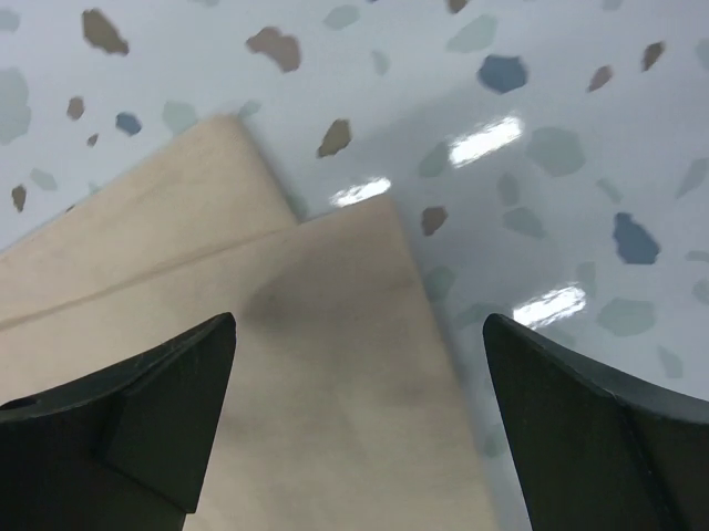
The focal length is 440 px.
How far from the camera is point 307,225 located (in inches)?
6.30

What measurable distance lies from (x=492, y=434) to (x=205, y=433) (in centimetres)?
11.0

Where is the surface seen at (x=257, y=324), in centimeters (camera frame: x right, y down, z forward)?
(-4.1, 2.0, 17.0)

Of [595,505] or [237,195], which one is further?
[237,195]

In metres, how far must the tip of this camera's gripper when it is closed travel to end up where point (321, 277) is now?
0.026

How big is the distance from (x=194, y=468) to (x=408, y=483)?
0.099 metres

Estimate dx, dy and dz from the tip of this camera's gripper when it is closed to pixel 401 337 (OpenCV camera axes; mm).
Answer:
(16, 7, 17)

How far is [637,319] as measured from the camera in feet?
0.515

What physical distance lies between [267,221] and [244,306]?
35mm

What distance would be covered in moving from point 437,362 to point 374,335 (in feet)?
0.085

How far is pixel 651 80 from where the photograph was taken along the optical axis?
0.457 feet

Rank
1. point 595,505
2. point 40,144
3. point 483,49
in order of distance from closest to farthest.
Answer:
point 595,505
point 483,49
point 40,144

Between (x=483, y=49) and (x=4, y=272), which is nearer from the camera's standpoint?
(x=483, y=49)

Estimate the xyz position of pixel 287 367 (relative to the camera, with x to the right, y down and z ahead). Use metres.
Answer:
(-0.030, 0.038, 0.173)

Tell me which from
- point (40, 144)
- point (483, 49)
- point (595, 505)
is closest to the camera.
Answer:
point (595, 505)

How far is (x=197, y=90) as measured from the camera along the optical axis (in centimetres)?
15.3

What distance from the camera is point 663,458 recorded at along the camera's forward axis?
61 mm

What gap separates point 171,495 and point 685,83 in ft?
0.624

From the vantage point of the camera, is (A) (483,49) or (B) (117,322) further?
(B) (117,322)

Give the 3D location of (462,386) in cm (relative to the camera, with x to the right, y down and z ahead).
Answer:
(3.8, 4.4, 16.9)

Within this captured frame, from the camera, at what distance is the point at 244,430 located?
0.182 metres

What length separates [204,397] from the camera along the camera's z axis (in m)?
0.120

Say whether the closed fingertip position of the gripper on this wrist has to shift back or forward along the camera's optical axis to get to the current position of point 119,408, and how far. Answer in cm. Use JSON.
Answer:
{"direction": "back", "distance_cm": 7.1}

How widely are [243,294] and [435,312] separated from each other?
7.4cm

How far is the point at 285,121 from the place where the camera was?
0.153 m

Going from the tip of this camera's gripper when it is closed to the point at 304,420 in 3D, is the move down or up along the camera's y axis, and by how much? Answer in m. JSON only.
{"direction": "down", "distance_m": 0.043}

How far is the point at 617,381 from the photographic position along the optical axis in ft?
0.284
